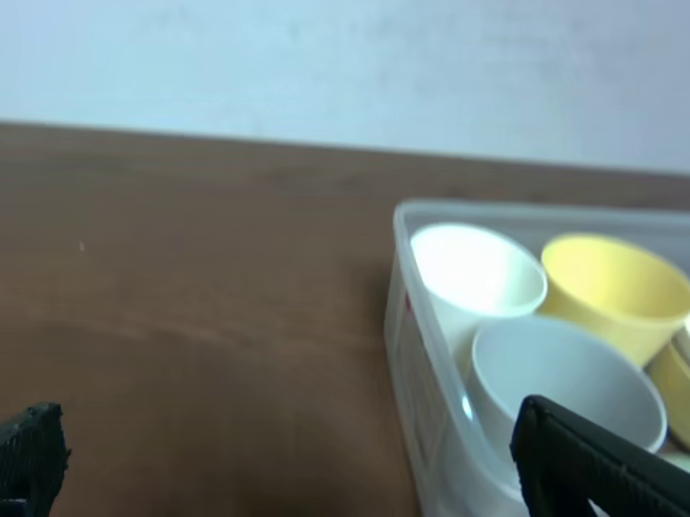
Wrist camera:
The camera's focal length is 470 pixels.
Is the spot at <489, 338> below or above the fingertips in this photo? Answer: above
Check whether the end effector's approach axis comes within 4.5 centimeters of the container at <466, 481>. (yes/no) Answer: no
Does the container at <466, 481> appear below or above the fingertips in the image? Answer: below
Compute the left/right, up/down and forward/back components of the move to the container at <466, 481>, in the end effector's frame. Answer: 7.0 centimeters to the right, 8.0 centimeters down, 4.9 centimeters forward
